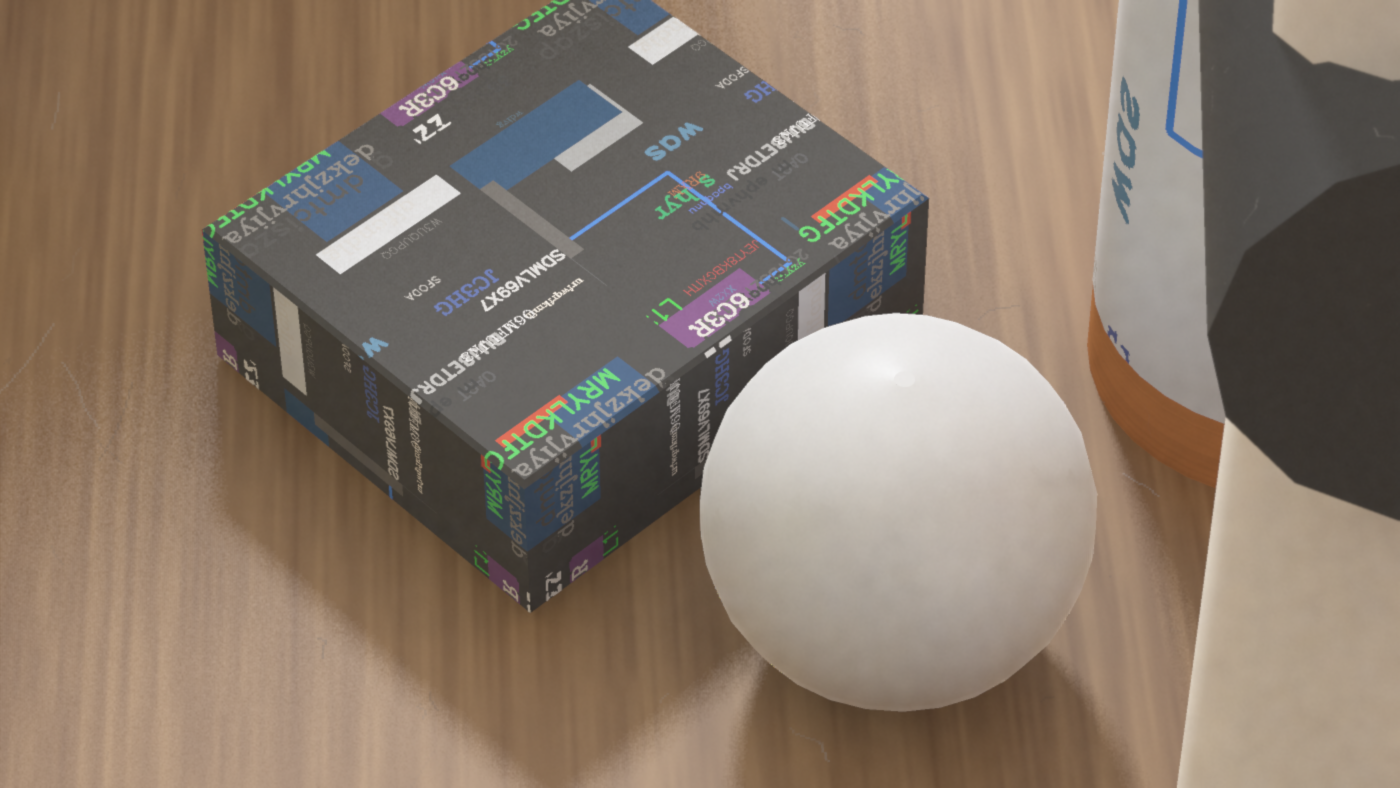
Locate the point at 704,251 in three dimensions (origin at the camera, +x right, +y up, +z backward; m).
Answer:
(0.001, 0.021, -0.658)

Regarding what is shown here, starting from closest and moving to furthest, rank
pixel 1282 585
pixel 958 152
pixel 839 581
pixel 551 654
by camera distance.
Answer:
pixel 1282 585 → pixel 839 581 → pixel 551 654 → pixel 958 152

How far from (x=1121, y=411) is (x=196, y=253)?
0.492 ft

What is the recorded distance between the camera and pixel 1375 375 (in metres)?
0.423

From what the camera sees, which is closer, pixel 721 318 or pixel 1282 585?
pixel 1282 585

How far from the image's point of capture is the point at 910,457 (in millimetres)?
599

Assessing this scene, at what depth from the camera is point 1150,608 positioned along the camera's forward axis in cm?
65.1

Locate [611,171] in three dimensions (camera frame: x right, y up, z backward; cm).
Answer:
(-1.4, 3.4, -67.0)

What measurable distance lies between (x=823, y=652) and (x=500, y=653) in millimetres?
60

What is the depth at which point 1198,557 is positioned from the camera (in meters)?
0.657

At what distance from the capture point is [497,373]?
642 millimetres

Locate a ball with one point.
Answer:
(898, 512)

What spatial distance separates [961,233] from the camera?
70.2 cm

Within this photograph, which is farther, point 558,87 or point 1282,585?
point 558,87

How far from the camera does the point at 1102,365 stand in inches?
26.51

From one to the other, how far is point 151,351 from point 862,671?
14.1 cm

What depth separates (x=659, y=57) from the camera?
0.686m

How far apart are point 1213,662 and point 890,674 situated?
0.120 meters
